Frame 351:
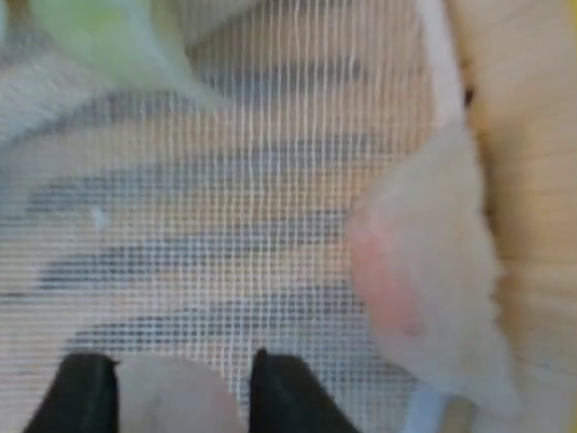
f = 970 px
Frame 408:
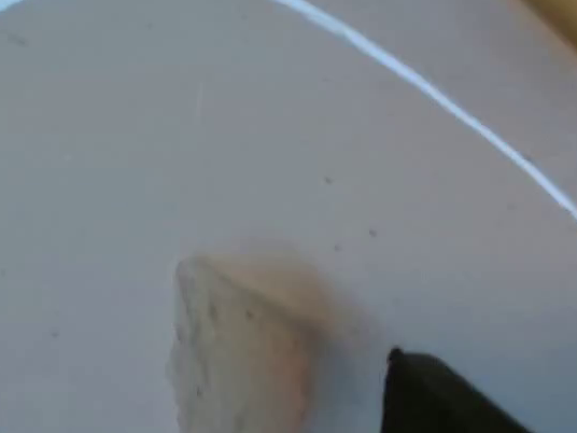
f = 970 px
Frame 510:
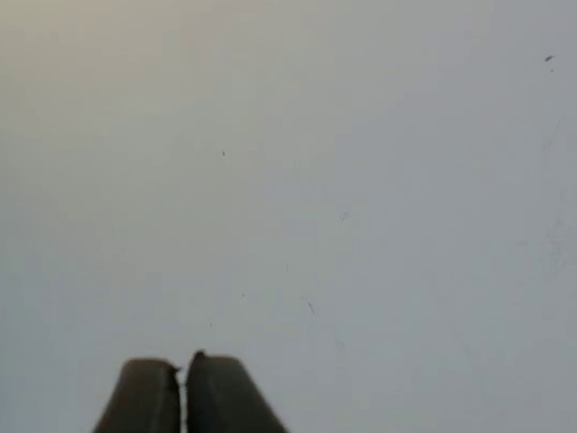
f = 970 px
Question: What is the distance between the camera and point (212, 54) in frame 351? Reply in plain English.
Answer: That's 17.3 cm.

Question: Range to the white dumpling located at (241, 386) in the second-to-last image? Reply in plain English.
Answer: Depth: 18.2 cm.

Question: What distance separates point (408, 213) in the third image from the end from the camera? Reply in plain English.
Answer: 17.0 cm.

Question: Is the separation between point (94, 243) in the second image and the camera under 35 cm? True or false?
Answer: True

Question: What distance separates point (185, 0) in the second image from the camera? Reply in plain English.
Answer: I'd say 16.1 cm.

